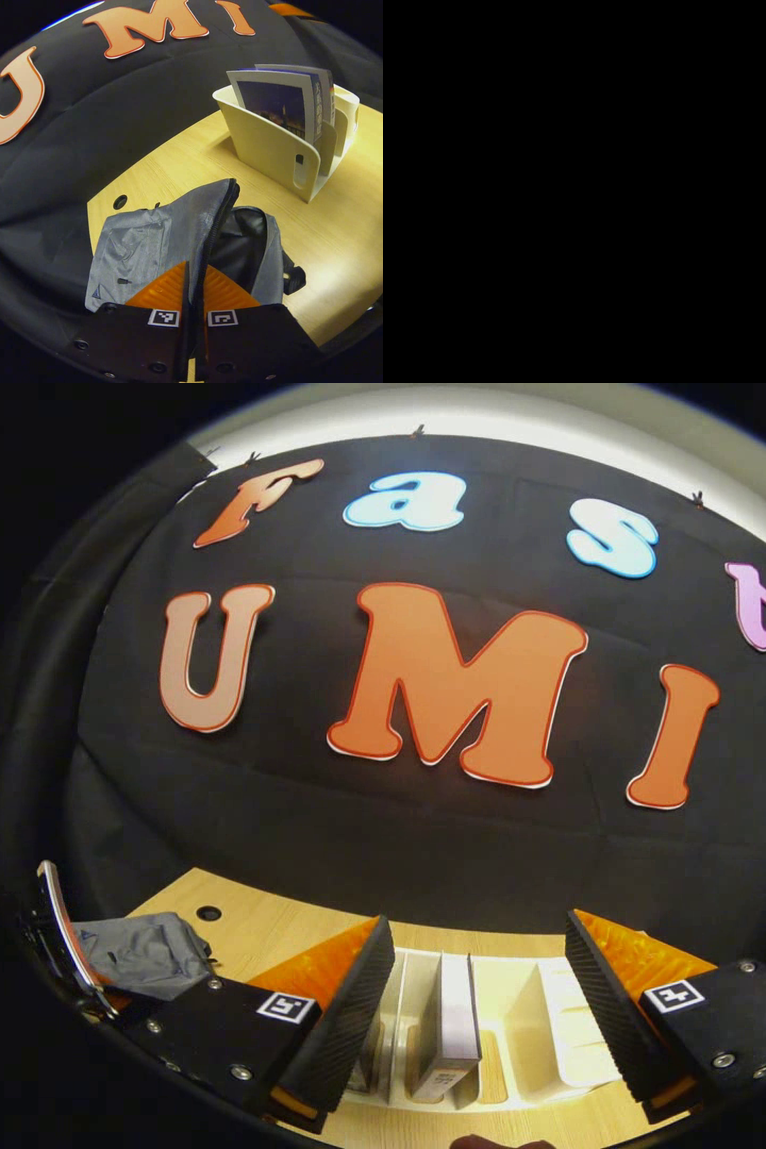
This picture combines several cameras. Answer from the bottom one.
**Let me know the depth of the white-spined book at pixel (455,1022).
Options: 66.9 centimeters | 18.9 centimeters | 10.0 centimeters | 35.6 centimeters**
18.9 centimeters

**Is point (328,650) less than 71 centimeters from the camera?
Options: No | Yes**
Yes

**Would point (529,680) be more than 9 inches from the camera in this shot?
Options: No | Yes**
Yes

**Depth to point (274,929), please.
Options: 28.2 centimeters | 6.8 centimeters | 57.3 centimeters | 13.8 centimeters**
57.3 centimeters

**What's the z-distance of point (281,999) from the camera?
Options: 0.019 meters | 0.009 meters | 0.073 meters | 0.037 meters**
0.073 meters

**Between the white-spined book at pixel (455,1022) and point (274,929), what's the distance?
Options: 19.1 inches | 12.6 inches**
19.1 inches

